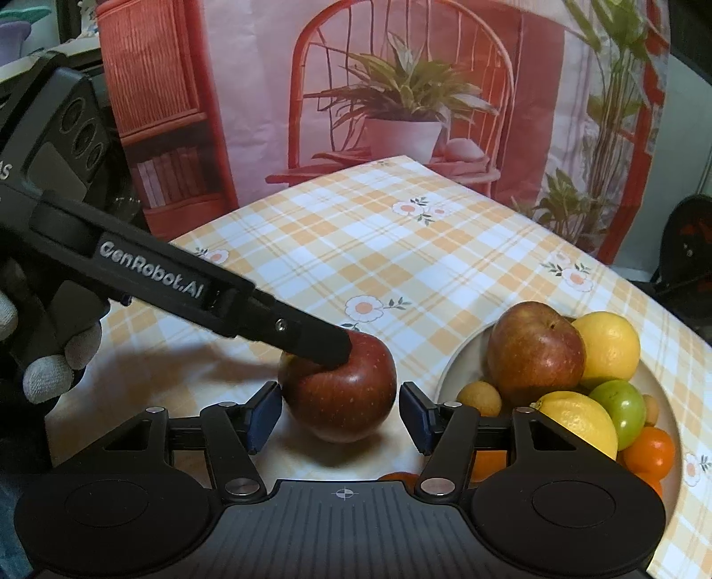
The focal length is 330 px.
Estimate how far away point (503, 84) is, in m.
0.449
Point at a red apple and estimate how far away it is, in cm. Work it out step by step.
Pixel: (338, 392)
Opposite edges: (289, 409), (395, 368)
Size in the image = √((395 - 289)² + (409 - 368)²) = 114 px
True size ≈ 5.0 cm
Distance from the camera = focal length × true size / size in the image = 330 × 5.0 / 114 = 14.5 cm
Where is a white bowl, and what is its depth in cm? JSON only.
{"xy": [463, 356], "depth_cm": 19.8}
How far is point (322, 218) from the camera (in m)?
0.371
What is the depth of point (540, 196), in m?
0.621
